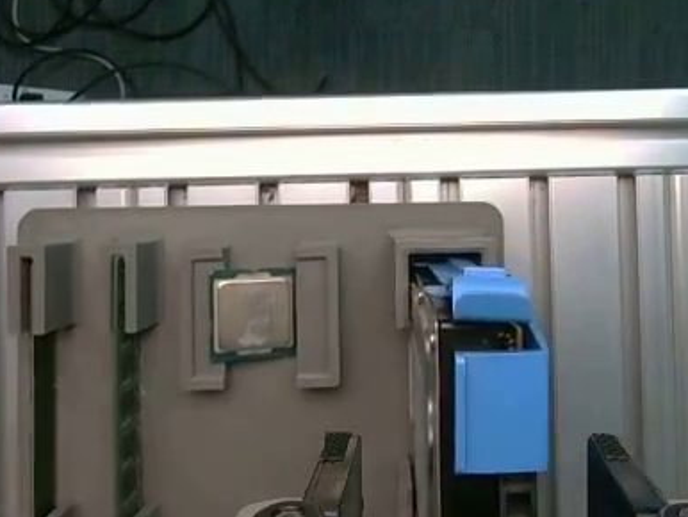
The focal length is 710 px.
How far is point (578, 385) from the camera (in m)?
0.314
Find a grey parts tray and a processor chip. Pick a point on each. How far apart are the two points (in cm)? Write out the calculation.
Grey parts tray: pixel (141, 421), depth ≈ 29.8 cm
Processor chip: pixel (252, 302), depth ≈ 29.3 cm
Offset across the image ≈ 7.1 cm
Depth offset = 29.8 - 29.3 = 0.5 cm
Total distance = √(offset across the image² + depth offset²) = √(7.1² + 0.5²) = 7.1 cm
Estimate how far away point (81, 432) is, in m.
0.296
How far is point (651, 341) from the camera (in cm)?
31.7
